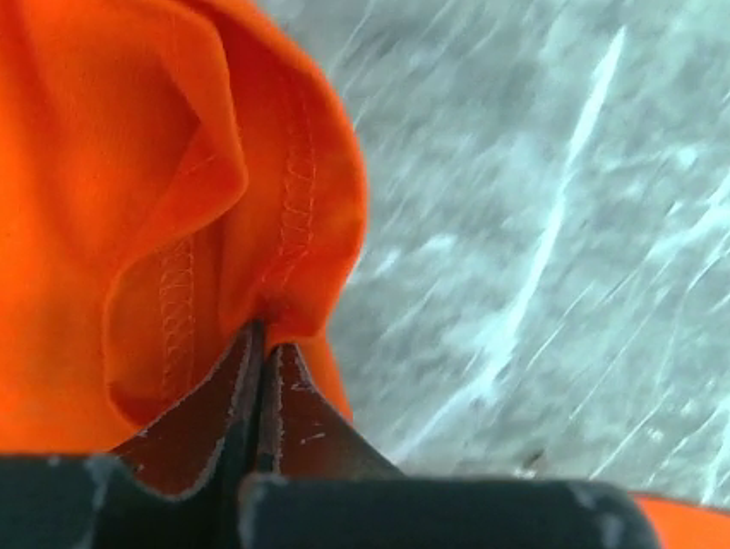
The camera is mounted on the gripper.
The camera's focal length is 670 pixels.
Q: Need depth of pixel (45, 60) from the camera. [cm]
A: approx. 11.5 cm
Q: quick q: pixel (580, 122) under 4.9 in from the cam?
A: no
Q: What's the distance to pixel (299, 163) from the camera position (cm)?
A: approx. 14.0 cm
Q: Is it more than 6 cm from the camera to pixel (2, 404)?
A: yes
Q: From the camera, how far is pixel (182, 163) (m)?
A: approx. 0.133 m
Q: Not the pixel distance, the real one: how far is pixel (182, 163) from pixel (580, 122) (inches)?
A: approx. 4.0 in
